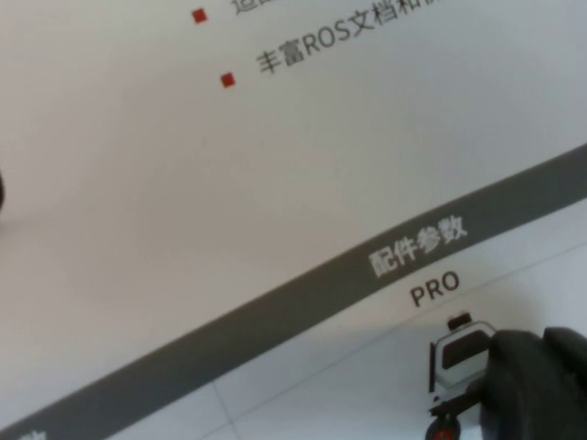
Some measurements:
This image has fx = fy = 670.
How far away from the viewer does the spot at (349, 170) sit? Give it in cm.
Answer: 12.7 cm from the camera.
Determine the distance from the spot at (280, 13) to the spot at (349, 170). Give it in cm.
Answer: ~3.1 cm
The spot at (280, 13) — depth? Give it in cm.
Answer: Around 11.9 cm.
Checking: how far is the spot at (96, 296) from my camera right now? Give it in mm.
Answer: Approximately 118 mm.
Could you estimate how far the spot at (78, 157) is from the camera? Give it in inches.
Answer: I'd say 4.5 in.
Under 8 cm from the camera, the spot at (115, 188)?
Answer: no
